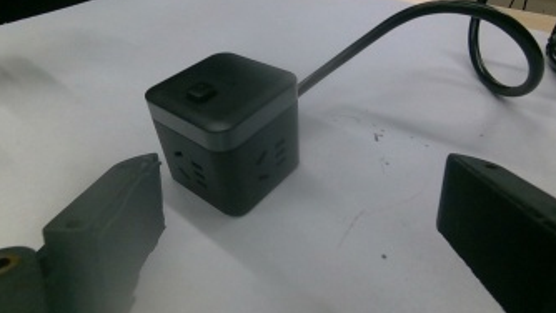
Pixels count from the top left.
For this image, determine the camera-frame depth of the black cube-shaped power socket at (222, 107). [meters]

0.163 m

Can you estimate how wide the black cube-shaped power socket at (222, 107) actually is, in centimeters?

7.4 cm

